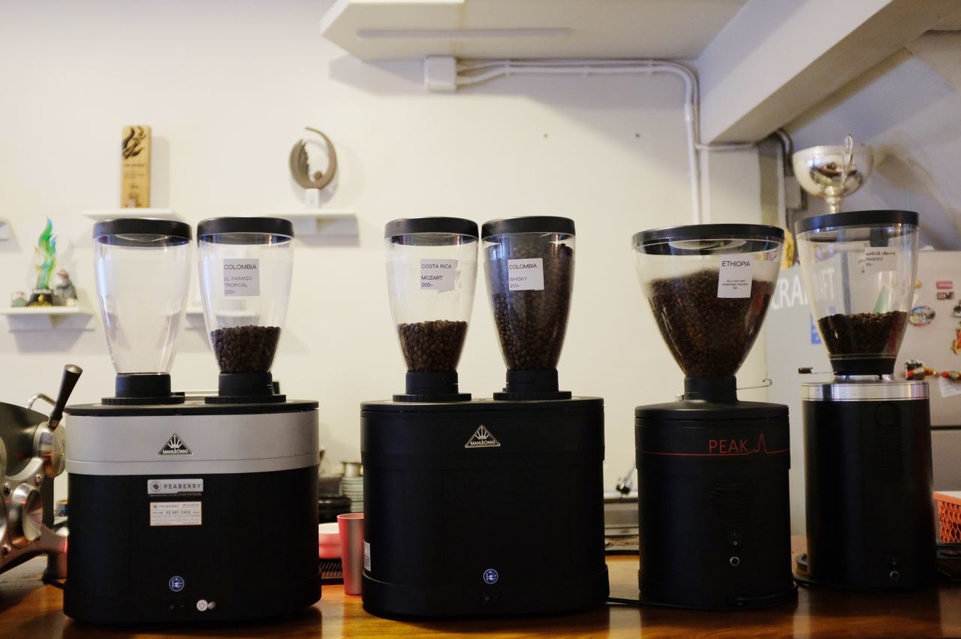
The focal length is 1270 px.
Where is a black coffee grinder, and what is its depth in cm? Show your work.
Pixel: (193, 452)
Edges: (188, 619), (205, 221)
Size in pixels = √((205 - 188)² + (619 - 221)²) = 398 px
Actual size ≈ 58.1 cm
Depth = focal length × actual size / size in pixels = 1270 × 58.1 / 398 = 185.4 cm
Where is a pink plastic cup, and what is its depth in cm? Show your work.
Pixel: (352, 550)
Edges: (350, 512), (353, 594)
Size in pixels = √((353 - 350)² + (594 - 512)²) = 82 px
Actual size ≈ 12.9 cm
Depth = focal length × actual size / size in pixels = 1270 × 12.9 / 82 = 199.8 cm
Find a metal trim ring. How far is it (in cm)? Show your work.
Pixel: (864, 391)
Edges: (800, 392), (927, 390)
Size in pixels = √((927 - 800)² + (392 - 390)²) = 127 px
Actual size ≈ 19.7 cm
Depth = focal length × actual size / size in pixels = 1270 × 19.7 / 127 = 197.0 cm
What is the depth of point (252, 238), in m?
1.968
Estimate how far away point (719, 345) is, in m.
1.979
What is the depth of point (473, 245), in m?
2.013
